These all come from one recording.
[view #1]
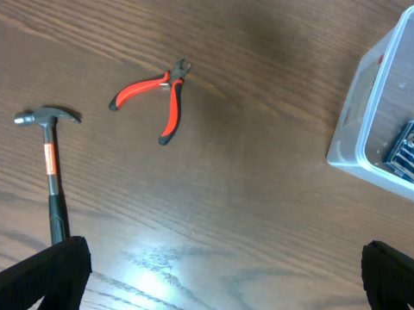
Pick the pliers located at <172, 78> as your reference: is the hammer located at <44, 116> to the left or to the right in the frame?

Left

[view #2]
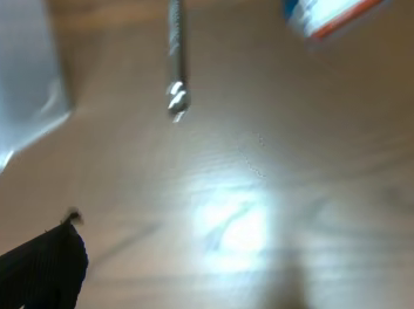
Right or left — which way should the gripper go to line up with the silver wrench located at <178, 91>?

Left

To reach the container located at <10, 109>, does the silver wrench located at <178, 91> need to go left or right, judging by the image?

Left

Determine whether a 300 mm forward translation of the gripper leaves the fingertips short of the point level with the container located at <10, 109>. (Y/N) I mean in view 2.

N

